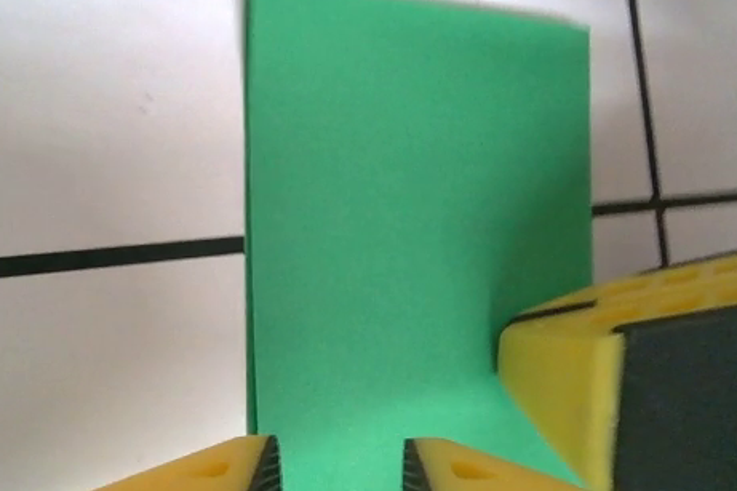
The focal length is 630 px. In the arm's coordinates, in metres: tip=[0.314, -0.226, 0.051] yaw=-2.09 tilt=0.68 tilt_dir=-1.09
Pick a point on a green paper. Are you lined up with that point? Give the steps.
Green paper: at (419, 199)
Spot straight below the gripper: (256, 415)
Offset right in the picture ≈ 0.039 m
Offset up in the picture ≈ 0.049 m
Picture right, in the arm's axes = (cos(yaw), sin(yaw)) = (cos(-2.09), sin(-2.09)) = (-0.496, -0.868)
Picture up, in the arm's axes = (-sin(yaw), cos(yaw)) = (0.868, -0.496)
Move = offset right * picture right + offset up * picture up = 0.039 * (-0.496, -0.868) + 0.049 * (0.868, -0.496) = (0.023, -0.058) m
Goal = tip + move = (0.314, -0.226) + (0.023, -0.058) = (0.337, -0.284) m
Length of the move = sqrt(0.023^2 + (-0.058)^2) = 0.062 m
Lined up (within 0.02 m)? 0.062 >= 0.02, so no
